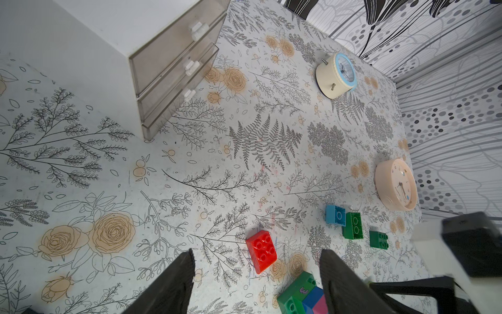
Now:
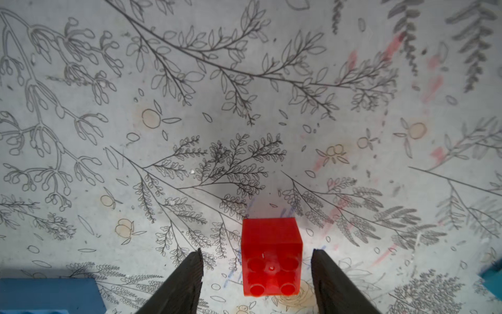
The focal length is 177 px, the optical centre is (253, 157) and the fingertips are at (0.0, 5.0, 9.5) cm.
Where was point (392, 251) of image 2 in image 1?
[297, 226]
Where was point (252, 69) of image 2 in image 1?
[231, 186]
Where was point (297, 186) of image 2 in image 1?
[257, 216]
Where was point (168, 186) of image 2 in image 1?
[214, 240]
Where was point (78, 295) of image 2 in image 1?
out of view
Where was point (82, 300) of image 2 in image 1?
out of view
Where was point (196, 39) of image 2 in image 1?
[214, 184]
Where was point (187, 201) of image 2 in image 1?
[222, 244]
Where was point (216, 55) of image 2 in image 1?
[220, 186]
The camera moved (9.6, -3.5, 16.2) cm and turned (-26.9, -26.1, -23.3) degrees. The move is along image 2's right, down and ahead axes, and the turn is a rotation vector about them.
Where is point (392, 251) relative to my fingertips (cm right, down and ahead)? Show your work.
Match in image 1: (297, 226)
Lens distortion: small
Without the rotation = (297, 226) rotated by (26.9, 26.1, 23.3) degrees = (370, 176)
Parallax in y = 176 - 251 = -75 px
Pixels from centre = 176 - 157 = 19 px
Depth = (focal length * move down - pixels from centre * move ahead) / parallax = (177 * (-3.5) - 19 * 16.2) / (-75) = (-619.5 - 307.8) / (-75) = -927.3 / (-75) = 12.4 cm
Right of the camera ~ 9.7 cm
Down from the camera ~ 6.1 cm
From the fingertips = (right, down, depth) - fingertips = (9.7, 6.1, 12.4) - (0.0, 5.0, 9.5) = (9.7, 1.1, 2.9) cm
Between the fingers? no
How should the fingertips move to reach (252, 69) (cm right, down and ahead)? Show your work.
Match in image 1: (231, 186)
Lens distortion: small
Without the rotation = (231, 186) rotated by (26.9, 26.1, 23.3) degrees = (322, 107)
Parallax in x = 322 - 252 = 70 px
Pixels from centre = 322 - 253 = 69 px
Depth = (focal length * move right - pixels from centre * move ahead) / parallax = (177 * 9.6 - 69 * 16.2) / 70 = (1699.2 - 1117.8) / 70 = 581.4 / 70 = 8.3 cm
Right of the camera ~ 0.0 cm
Down from the camera ~ -3.9 cm
From the fingertips = (right, down, depth) - fingertips = (0.0, -3.9, 8.3) - (0.0, 5.0, 9.5) = (0.0, -8.9, -1.2) cm
Between the fingers? no
